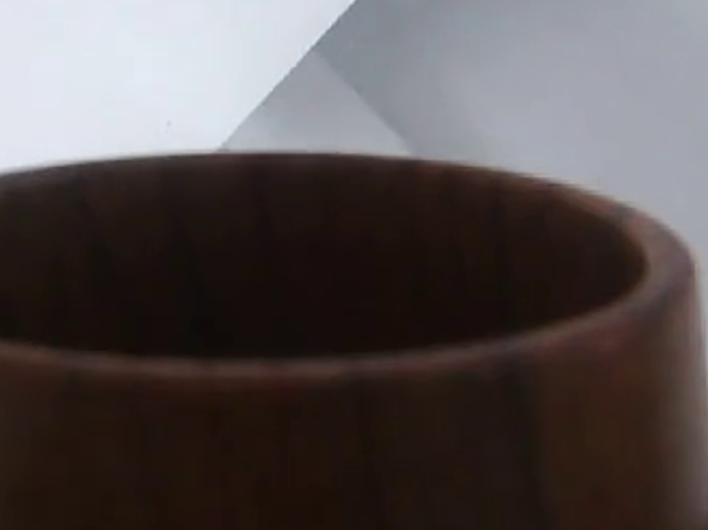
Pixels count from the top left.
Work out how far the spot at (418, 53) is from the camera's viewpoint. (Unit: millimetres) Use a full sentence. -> Seen from the camera, the spot at (418, 53) lies at a depth of 579mm.
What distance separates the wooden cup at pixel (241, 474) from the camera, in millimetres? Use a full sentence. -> The z-distance from the camera to the wooden cup at pixel (241, 474) is 65mm.
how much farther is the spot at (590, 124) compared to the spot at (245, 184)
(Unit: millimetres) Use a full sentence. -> The spot at (590, 124) is more remote from the camera than the spot at (245, 184) by 435mm.
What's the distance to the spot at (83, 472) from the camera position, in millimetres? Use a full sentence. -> In camera coordinates, the spot at (83, 472) has a depth of 65mm.
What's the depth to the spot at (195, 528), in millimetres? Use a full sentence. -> The spot at (195, 528) sits 65mm from the camera.
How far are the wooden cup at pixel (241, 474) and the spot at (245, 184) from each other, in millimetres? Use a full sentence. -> The vector from the wooden cup at pixel (241, 474) to the spot at (245, 184) has a length of 65mm.
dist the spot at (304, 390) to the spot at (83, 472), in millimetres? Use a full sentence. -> The spot at (304, 390) and the spot at (83, 472) are 15mm apart.
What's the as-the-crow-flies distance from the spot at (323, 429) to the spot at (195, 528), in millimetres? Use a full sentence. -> A straight line from the spot at (323, 429) to the spot at (195, 528) would be 10mm long.
